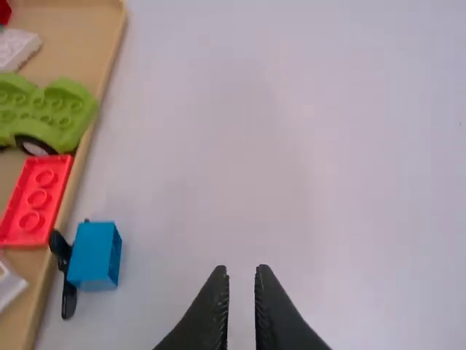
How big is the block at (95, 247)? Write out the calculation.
Physical size ~ 3.9 cm
Edges: (91, 290), (98, 222)
Size in pixels = sqrt((98 - 91)**2 + (290 - 222)**2) = 68 px
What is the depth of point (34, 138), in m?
0.20
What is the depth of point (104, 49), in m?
0.28
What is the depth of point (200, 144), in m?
0.23
